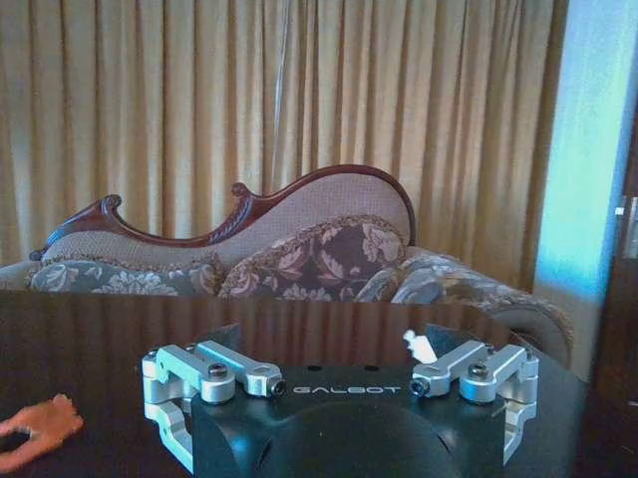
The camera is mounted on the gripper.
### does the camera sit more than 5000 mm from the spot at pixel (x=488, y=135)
nope

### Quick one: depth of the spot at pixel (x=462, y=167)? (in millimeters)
~2349 mm

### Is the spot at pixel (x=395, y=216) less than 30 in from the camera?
nope

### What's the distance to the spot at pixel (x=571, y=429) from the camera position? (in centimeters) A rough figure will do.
~31 cm

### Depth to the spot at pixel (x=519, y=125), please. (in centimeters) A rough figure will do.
~231 cm

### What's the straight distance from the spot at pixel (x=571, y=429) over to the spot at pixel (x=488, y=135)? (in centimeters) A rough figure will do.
~232 cm

